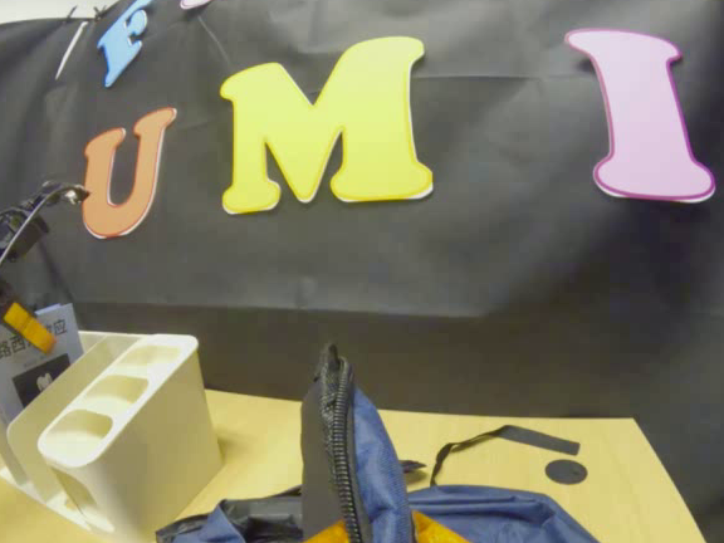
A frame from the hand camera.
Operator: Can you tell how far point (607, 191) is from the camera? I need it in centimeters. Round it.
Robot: 44 cm
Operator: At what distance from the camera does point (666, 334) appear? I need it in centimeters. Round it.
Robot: 44 cm
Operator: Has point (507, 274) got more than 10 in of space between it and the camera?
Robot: Yes
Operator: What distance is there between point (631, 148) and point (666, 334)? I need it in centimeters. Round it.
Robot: 28 cm
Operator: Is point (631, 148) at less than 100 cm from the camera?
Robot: Yes
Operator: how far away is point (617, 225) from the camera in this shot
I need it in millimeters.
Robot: 442 mm
